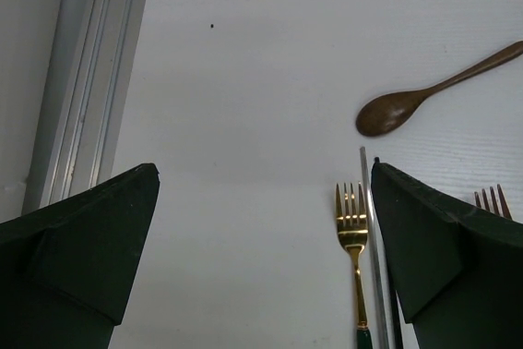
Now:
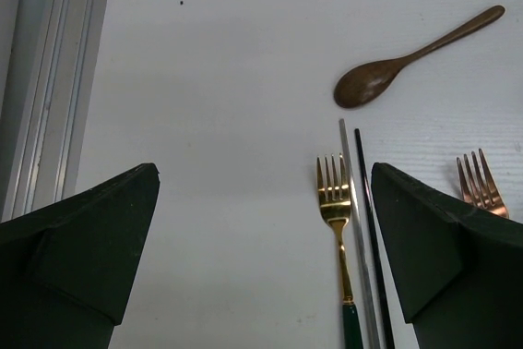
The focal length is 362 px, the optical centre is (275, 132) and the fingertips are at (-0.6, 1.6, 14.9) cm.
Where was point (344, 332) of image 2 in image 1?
out of view
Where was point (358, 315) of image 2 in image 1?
[372, 340]
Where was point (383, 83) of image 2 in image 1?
[405, 113]
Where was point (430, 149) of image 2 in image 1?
[448, 180]
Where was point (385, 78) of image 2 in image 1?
[406, 108]
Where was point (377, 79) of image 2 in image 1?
[399, 110]
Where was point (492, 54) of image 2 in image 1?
[514, 89]
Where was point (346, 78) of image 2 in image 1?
[368, 107]
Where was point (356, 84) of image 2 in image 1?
[378, 114]
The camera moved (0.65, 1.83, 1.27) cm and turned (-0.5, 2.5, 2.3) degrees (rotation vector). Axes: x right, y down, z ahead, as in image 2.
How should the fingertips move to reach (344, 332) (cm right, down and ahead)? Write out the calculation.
In image 1: out of view, so can't triangulate
Depth by eye ≈ 25.7 cm
Right of the camera = (x − centre x) × depth / focal length = (344 − 275) × 25.7 / 362 = 4.9 cm
Down from the camera = (y − centre y) × depth / focal length = (332 − 132) × 25.7 / 362 = 14.2 cm
Offset = (right, down, depth) − fingertips = (4.9, 14.2, 25.7) − (-0.6, 1.6, 14.9) = (5.5, 12.6, 10.8) cm
Between the fingers? no
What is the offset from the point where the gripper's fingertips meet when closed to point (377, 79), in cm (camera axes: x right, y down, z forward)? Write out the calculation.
In image 1: (399, 110)
Lens distortion: small
Without the rotation = (399, 110) rotated by (0.5, -2.5, -2.3) degrees = (381, 103)
Parallax in y = 103 − 79 = 24 px
Pixels from centre = 103 − 132 = -29 px
Depth = (focal length × move down − pixels from centre × move ahead) / parallax = (362 × 1.83 − (-29) × 1.27) / 24 = (662.46 − (-36.83)) / 24 = 699.29 / 24 = 29.1 cm
Right of the camera = (x − centre x) × depth / focal length = (377 − 275) × 29.1 / 362 = 8.2 cm
Down from the camera = (y − centre y) × depth / focal length = (79 − 132) × 29.1 / 362 = -4.3 cm
Offset = (right, down, depth) − fingertips = (8.2, -4.3, 29.1) − (-0.6, 1.6, 14.9) = (8.8, -5.9, 14.2) cm
Between the fingers? no
